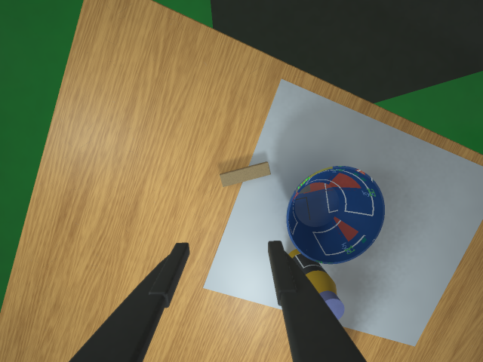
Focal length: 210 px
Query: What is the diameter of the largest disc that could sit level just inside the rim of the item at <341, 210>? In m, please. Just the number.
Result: 0.12
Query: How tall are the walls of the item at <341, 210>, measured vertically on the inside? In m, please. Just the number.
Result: 0.05
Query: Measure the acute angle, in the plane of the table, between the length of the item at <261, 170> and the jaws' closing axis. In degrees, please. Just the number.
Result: 13
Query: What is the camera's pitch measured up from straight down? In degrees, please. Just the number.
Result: 10
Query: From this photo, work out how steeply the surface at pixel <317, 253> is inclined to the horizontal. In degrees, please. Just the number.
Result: 68
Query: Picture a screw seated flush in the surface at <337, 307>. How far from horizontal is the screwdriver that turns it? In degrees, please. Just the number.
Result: 90
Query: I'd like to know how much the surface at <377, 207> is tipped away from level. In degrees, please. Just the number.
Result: 72
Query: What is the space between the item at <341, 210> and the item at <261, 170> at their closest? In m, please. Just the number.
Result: 0.04
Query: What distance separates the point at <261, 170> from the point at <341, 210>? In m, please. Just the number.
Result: 0.14
